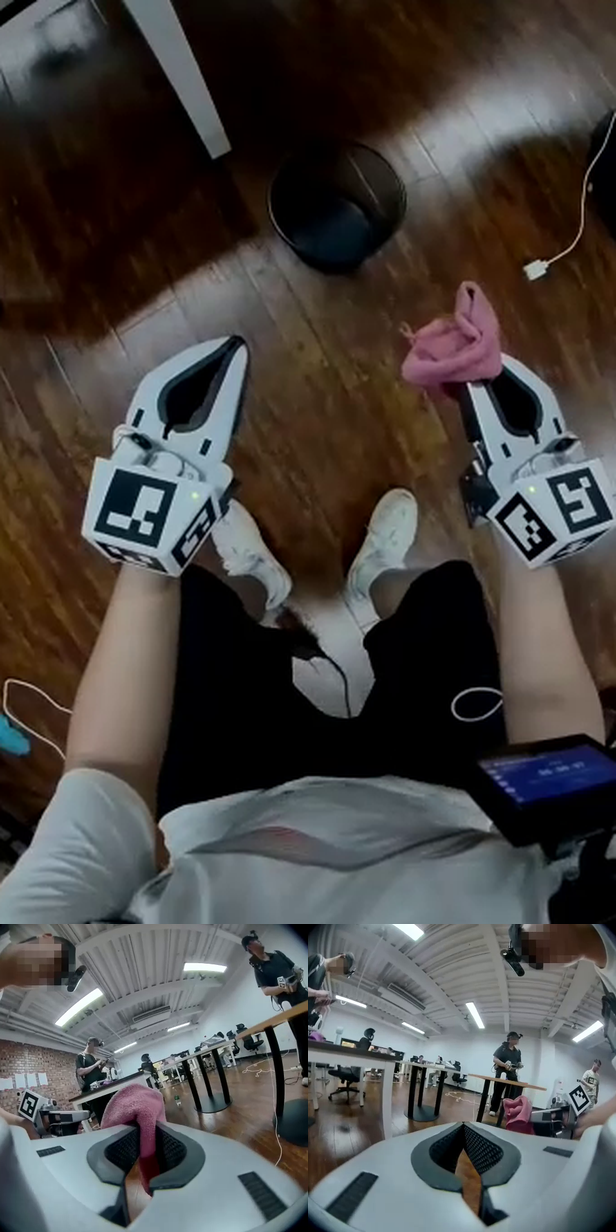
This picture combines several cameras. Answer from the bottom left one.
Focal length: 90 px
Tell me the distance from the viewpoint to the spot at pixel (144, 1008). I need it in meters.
Depth: 2.762 meters.

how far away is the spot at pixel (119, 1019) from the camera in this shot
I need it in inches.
Depth: 112.3 inches.

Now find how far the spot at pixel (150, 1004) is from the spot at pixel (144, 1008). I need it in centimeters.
About 24.1 centimeters.

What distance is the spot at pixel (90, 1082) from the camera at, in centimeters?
Close to 117.2 centimeters.

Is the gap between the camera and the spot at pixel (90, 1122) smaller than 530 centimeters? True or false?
true

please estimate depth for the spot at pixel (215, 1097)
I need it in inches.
Close to 51.5 inches.

